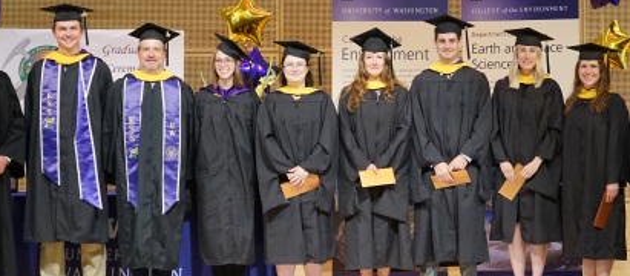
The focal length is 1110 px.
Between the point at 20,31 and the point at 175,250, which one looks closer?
the point at 175,250

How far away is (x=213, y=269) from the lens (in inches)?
261

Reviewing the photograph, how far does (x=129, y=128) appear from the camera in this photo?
21.1 ft

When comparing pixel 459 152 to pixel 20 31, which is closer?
pixel 459 152

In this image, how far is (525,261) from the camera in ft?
21.9

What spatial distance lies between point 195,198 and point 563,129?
2222 millimetres

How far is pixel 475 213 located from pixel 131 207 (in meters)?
1.99

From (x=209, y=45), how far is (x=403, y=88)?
2.79 m

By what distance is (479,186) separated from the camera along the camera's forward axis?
645cm

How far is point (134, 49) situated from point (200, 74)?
0.88 metres

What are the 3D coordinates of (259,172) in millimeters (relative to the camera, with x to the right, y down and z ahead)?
(-319, 200, 6442)

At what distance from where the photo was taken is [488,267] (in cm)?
745

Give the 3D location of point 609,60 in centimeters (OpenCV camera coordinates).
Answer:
(193, -51, 721)

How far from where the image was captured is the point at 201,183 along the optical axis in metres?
6.49

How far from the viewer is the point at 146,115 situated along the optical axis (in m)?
6.44

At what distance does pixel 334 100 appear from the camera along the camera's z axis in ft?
26.4

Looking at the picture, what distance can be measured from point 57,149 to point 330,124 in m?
1.57

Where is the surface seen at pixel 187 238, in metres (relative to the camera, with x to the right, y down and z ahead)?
(-0.76, 0.60, 6.67)

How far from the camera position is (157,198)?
21.0 ft

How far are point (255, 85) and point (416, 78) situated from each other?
1.34 meters
